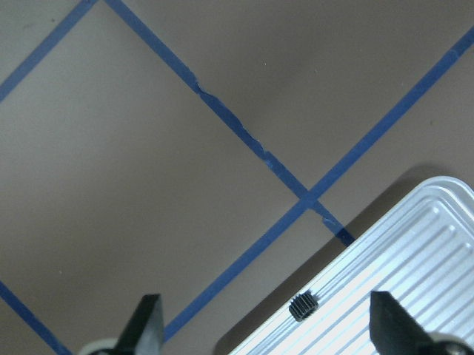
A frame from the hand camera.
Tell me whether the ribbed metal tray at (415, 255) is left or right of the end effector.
That's right.
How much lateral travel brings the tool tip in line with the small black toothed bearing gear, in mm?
It's 38 mm right.
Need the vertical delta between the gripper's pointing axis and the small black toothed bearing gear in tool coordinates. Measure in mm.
Jog 52 mm down.
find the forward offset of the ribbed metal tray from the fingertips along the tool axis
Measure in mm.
Approximately 115 mm.
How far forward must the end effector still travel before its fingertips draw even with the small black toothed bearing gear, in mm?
100 mm from the fingertips.
